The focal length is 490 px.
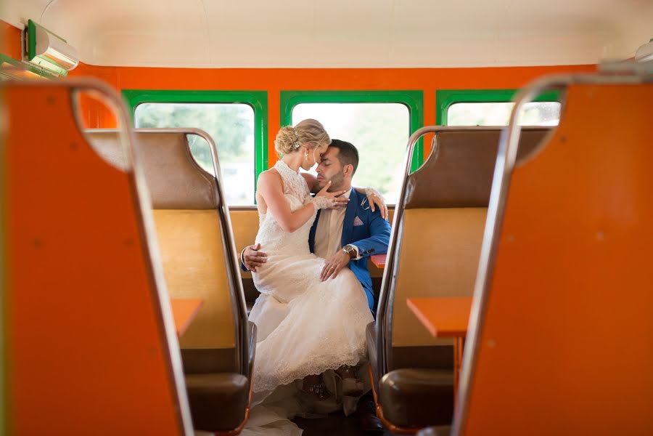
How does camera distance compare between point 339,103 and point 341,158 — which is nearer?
point 341,158

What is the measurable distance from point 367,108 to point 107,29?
8.36 feet

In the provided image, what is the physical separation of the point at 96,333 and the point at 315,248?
211 cm

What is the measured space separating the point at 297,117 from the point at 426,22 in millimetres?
1478

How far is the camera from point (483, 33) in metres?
4.68

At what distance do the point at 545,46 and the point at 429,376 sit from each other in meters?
4.14

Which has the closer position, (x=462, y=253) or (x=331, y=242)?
(x=462, y=253)

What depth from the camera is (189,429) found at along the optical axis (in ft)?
3.86

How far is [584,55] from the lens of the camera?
4.83 m

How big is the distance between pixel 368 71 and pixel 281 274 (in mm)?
2701

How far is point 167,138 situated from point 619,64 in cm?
134

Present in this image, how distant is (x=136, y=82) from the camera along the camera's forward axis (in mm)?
4711

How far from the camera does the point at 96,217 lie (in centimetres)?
103

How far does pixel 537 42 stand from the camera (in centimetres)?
478

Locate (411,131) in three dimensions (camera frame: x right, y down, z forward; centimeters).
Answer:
(82, -84, 481)

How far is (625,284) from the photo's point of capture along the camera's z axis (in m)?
1.09

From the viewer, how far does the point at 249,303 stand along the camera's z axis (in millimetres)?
3781

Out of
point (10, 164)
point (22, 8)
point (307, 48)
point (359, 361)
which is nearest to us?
point (10, 164)

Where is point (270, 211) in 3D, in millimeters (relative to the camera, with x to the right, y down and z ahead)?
(-331, -37, 2943)

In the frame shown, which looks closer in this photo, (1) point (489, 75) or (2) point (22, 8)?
(2) point (22, 8)

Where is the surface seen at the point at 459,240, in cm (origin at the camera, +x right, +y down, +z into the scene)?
(54, 9, 199)

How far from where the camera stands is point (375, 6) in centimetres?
443

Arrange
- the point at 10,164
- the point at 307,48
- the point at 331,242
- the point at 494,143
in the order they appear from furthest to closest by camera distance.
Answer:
the point at 307,48
the point at 331,242
the point at 494,143
the point at 10,164
